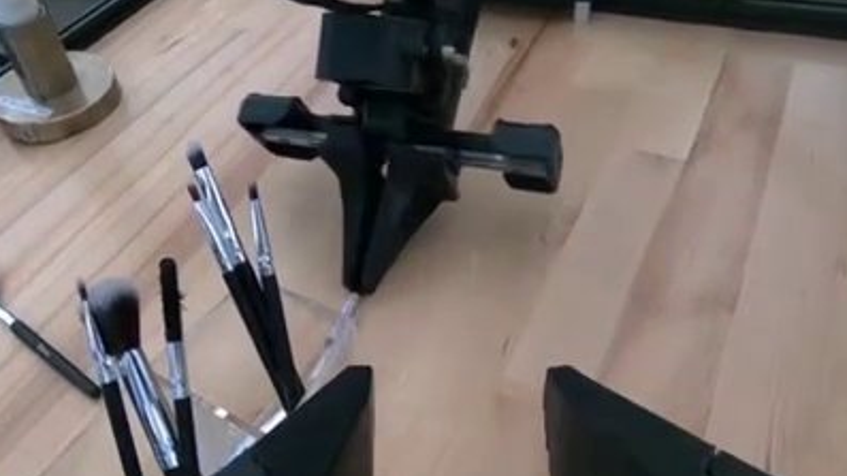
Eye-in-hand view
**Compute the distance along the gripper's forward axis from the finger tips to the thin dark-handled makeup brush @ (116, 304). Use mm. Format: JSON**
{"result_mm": 128}

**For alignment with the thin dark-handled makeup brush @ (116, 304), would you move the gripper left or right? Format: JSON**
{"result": "left"}

